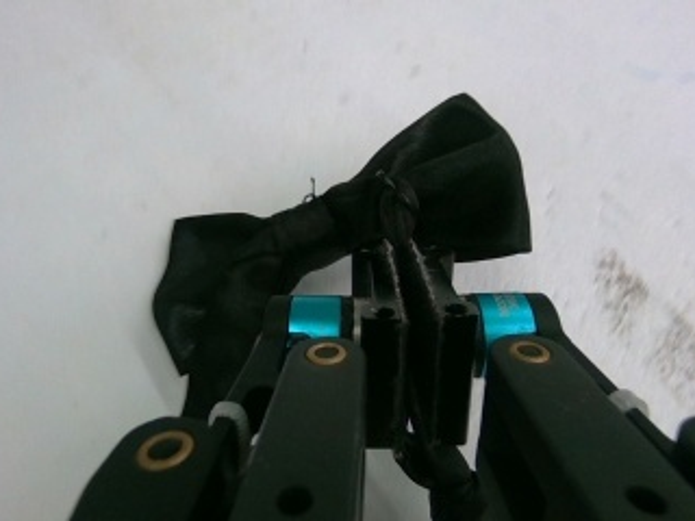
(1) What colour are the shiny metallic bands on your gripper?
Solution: The shiny bands on my gripper are bright turquoise blue.
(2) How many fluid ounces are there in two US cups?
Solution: There are 16 US fluid ounces in two US cups.
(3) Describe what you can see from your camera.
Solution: My black gripper, with its jaws together, is holding part of a black fabric bow. The bow is against a whitish surface that has some dark smudges on the right side.
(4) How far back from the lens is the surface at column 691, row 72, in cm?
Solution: Approximately 19.9 cm
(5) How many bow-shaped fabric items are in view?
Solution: Just one.
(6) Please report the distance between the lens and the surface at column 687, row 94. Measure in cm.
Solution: Approximately 19.3 cm
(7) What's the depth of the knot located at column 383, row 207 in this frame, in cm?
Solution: Approximately 10.6 cm
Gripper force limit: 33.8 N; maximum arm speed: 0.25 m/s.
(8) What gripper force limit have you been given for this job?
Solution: The gripper force limit is 33.8 N.
